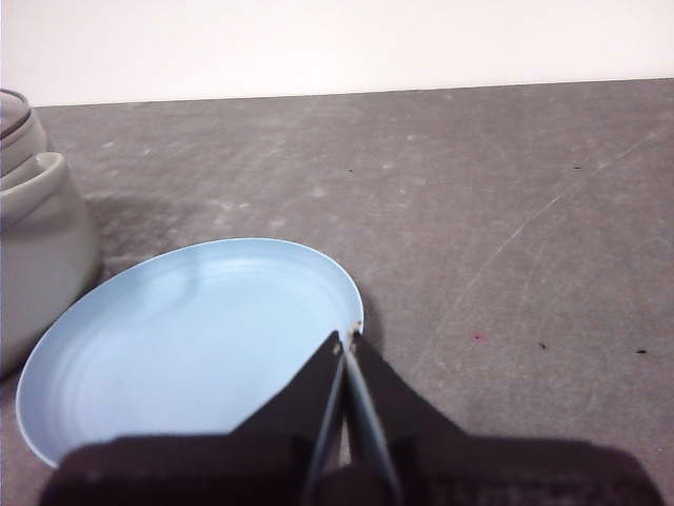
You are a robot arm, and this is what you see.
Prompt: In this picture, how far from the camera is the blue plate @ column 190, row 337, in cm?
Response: 31.5 cm

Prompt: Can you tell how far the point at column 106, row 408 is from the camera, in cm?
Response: 27.2 cm

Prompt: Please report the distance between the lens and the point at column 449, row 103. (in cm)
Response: 65.5 cm

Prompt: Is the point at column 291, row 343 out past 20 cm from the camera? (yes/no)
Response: Yes

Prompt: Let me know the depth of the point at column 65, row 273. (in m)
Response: 0.309 m

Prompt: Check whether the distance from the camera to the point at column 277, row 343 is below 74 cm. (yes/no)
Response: Yes

